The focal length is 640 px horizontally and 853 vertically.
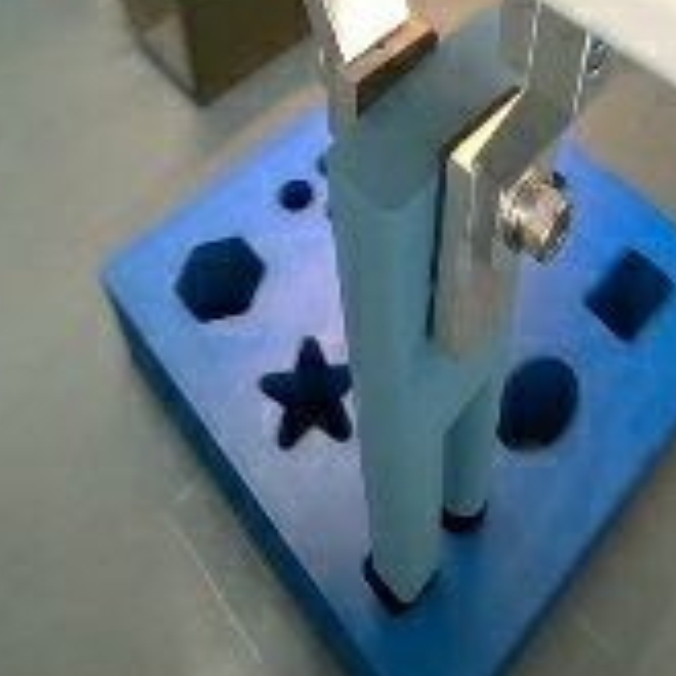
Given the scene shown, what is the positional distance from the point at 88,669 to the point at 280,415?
11.8 cm

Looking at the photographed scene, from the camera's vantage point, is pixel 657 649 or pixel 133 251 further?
pixel 133 251

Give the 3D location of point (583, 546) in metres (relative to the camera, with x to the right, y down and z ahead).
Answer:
(0.096, 0.061, 0.239)

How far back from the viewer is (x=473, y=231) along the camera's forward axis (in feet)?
0.39

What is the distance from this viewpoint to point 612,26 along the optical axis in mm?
76

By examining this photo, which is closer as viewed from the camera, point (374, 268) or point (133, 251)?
point (374, 268)

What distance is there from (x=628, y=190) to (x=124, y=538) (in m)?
0.28

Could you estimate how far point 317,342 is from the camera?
0.961ft

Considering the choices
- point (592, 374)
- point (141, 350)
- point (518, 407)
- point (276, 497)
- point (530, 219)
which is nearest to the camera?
point (530, 219)

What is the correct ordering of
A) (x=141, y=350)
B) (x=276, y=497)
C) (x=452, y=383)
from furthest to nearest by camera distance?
(x=141, y=350), (x=276, y=497), (x=452, y=383)

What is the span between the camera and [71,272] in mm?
389

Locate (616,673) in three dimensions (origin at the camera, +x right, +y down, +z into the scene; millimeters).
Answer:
(120, 109, 261)

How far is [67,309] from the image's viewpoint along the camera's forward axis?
1.230 ft

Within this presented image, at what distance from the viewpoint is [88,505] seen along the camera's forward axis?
31.4 cm

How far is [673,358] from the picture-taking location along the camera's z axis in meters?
0.28

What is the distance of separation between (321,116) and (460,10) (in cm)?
19.8

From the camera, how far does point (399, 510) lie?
189mm

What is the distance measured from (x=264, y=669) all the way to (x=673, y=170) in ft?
1.13

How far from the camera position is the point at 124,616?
0.938ft

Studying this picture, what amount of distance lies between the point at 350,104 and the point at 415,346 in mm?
42

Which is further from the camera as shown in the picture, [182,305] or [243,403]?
[182,305]

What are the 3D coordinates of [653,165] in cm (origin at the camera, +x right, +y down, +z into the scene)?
(20.7, -8.5, 41.4)

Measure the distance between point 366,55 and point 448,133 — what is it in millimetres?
20
